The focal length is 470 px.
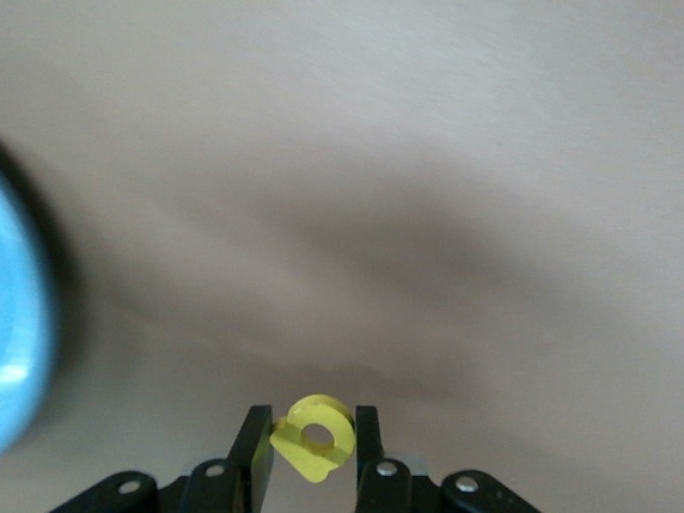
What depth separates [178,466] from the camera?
9.44 inches

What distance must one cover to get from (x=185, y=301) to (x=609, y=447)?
20.1 centimetres

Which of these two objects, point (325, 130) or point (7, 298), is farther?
point (7, 298)

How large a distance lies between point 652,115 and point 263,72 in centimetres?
14.7

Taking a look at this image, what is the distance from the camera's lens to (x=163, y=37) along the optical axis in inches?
7.36

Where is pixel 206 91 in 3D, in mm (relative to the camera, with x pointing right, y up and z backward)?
(-56, 68, -190)

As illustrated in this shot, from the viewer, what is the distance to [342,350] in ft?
0.688

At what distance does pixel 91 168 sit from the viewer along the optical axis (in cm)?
20.5

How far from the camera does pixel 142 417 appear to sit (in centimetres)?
23.5

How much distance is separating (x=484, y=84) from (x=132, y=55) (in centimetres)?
14.3

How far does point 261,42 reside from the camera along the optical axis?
7.16 inches

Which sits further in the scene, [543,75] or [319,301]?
[319,301]

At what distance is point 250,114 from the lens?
7.46 inches

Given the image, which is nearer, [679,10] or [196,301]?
[679,10]

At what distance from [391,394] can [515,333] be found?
6.1 cm

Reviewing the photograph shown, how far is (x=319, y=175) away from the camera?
0.192 metres

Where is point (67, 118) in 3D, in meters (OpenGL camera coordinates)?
(-0.120, 0.060, -0.201)
